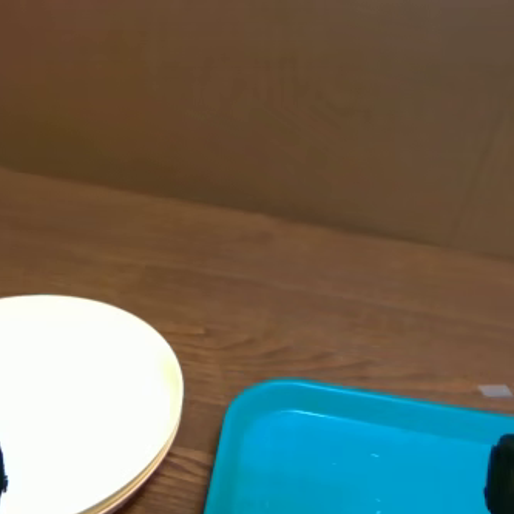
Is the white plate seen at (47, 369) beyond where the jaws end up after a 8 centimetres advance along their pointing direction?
Yes
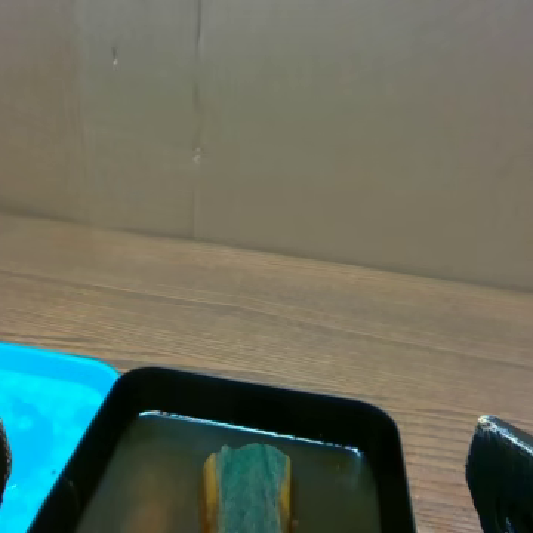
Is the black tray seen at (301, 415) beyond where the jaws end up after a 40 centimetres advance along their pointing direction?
No
